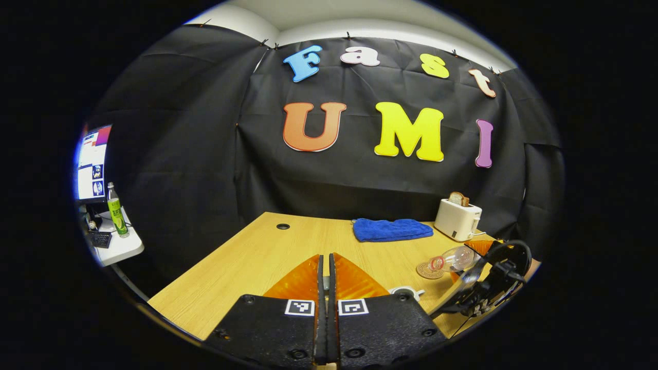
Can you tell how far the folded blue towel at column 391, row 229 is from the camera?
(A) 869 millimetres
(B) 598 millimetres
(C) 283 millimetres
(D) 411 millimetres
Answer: (B) 598 millimetres
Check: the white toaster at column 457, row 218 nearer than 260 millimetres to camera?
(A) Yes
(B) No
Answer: (B) No
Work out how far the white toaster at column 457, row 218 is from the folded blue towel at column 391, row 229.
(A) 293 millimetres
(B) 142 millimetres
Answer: (A) 293 millimetres
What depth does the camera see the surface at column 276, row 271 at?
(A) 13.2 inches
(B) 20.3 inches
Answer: (A) 13.2 inches
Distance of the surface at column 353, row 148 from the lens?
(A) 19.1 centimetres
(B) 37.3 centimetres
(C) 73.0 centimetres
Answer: (C) 73.0 centimetres
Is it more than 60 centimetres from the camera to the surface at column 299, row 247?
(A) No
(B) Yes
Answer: (A) No
